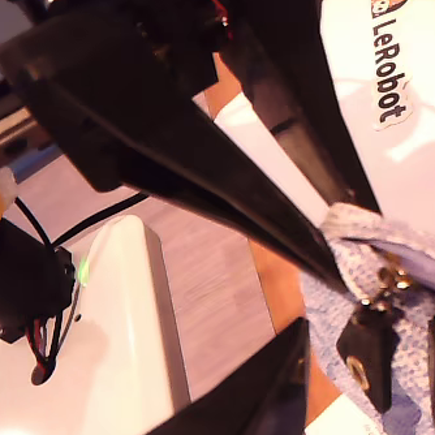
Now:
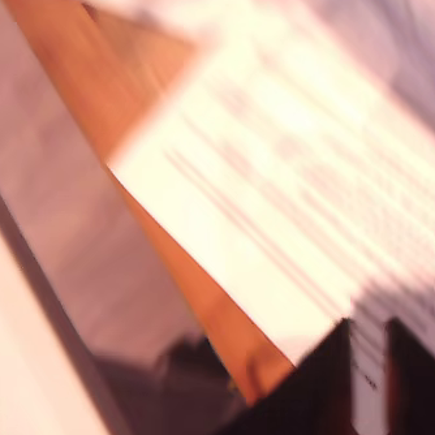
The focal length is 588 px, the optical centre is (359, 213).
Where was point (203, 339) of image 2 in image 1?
out of view
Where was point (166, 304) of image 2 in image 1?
out of view
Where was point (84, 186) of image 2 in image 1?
hidden
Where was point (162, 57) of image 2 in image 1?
hidden
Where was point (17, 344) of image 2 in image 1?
out of view
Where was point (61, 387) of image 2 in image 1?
out of view
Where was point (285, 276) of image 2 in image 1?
out of view
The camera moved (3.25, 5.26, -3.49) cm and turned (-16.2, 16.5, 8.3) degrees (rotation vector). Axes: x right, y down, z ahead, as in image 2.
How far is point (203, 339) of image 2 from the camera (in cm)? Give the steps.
Match in image 1: out of view, so can't triangulate
Depth ≈ 29.6 cm
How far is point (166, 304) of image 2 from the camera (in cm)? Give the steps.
Match in image 1: out of view, so can't triangulate
Depth ≈ 30.6 cm
